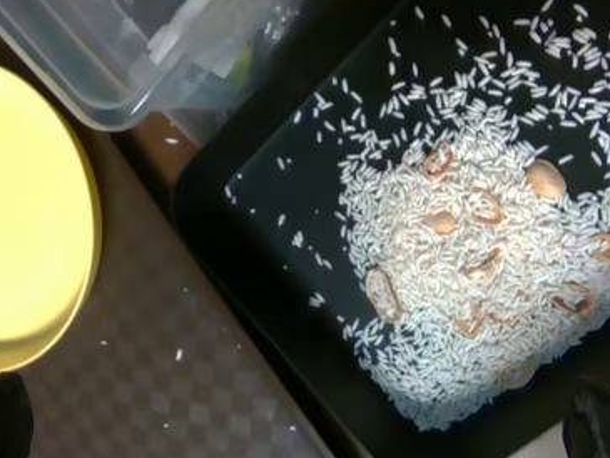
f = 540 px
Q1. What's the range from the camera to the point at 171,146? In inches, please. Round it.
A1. 11 in or so.

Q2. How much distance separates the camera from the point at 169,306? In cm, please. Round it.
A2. Its depth is about 30 cm.

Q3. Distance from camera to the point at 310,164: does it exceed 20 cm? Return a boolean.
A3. True

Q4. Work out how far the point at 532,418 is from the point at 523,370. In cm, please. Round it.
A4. Around 2 cm, point to point.

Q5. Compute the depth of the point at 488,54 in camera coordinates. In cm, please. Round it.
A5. 24 cm.

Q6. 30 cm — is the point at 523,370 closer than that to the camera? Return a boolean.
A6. True

